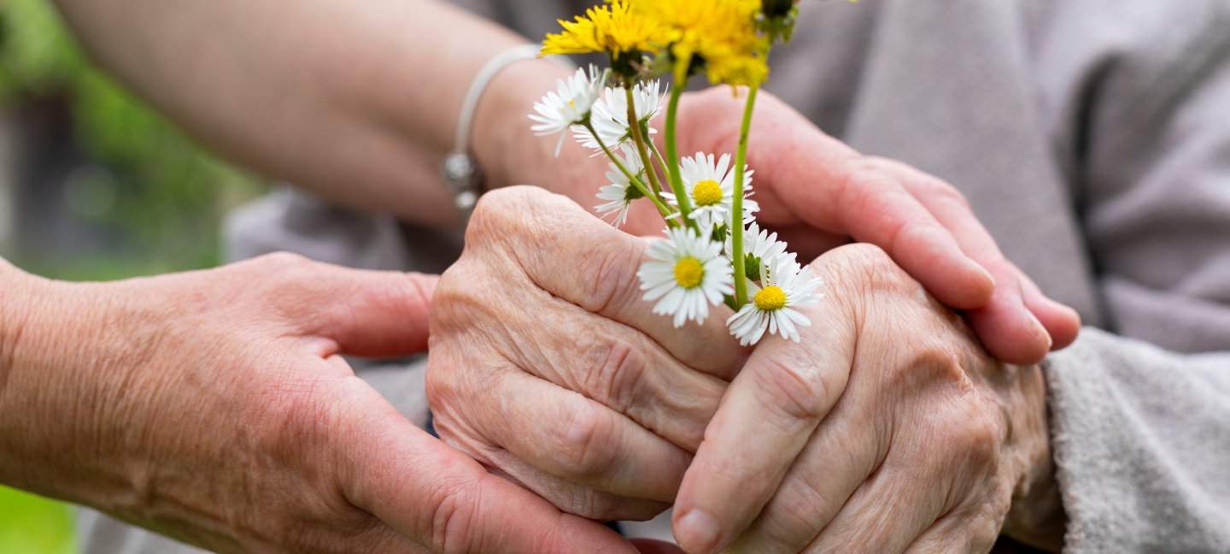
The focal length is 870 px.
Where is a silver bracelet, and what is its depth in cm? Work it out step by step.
Pixel: (460, 154)
Opposite edges: (461, 226), (512, 47)
Size in pixels = √((512 - 461)² + (226 - 47)²) = 186 px
True size ≈ 5.2 cm
Distance = focal length · true size / size in pixels = 870 · 5.2 / 186 = 24.3 cm
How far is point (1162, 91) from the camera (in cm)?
22.7
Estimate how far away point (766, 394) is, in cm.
13.5
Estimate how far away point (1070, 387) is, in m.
0.185
